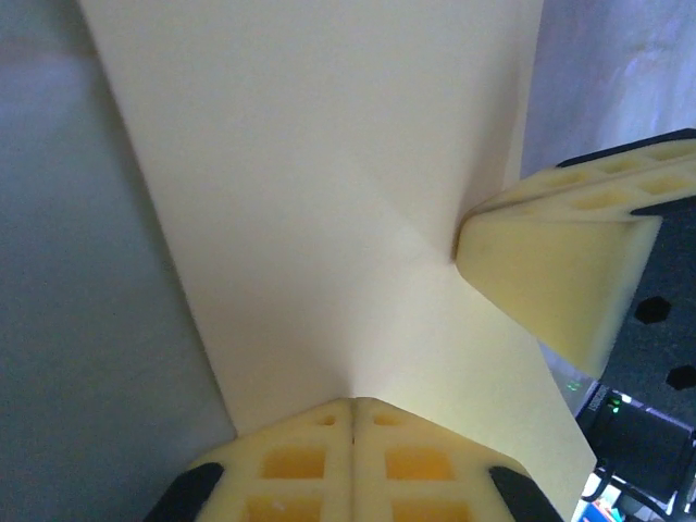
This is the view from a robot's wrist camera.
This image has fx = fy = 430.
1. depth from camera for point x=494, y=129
Close to 10.4 centimetres.
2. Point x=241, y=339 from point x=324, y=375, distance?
Somewhere around 2.4 centimetres.
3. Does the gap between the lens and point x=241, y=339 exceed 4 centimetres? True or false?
True
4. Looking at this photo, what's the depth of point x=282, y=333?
7.3 centimetres.
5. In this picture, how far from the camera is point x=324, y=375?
8.5 centimetres or so.
